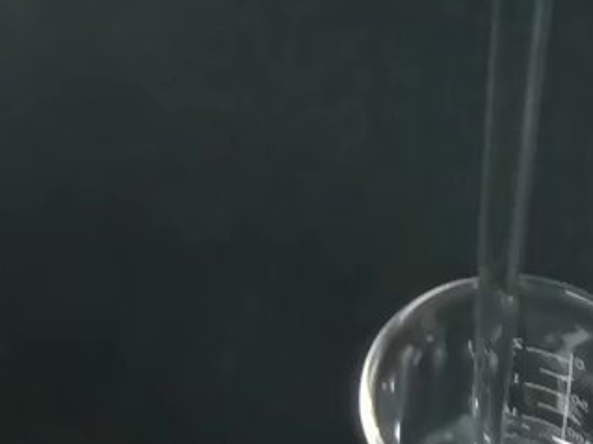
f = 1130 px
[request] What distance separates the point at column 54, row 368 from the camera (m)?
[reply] 0.390 metres.
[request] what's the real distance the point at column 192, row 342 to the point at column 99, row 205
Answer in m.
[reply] 0.079 metres.
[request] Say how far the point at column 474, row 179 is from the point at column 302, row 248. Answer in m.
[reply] 0.069 metres.
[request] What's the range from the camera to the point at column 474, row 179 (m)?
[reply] 0.426 metres.
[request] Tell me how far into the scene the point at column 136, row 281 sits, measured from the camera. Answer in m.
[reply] 0.411 metres.
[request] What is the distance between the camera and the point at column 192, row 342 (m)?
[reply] 0.391 metres.
